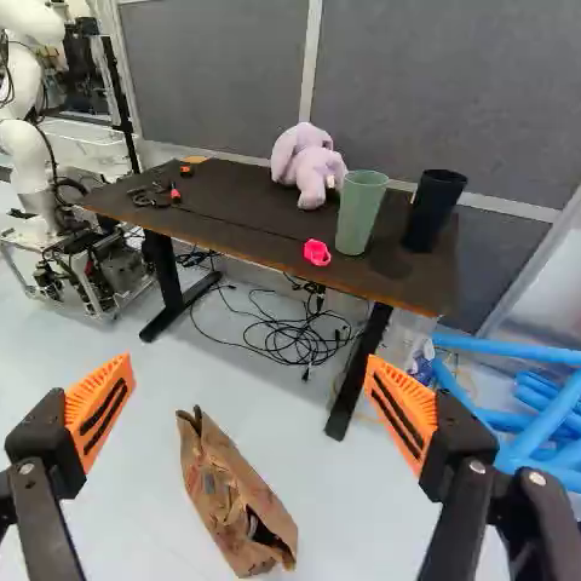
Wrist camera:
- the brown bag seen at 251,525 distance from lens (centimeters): 58.7
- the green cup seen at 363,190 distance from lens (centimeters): 57.1
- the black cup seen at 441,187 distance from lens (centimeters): 58.6
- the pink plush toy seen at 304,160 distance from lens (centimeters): 86.0
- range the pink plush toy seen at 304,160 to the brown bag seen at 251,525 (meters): 0.937
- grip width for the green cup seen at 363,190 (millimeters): 75
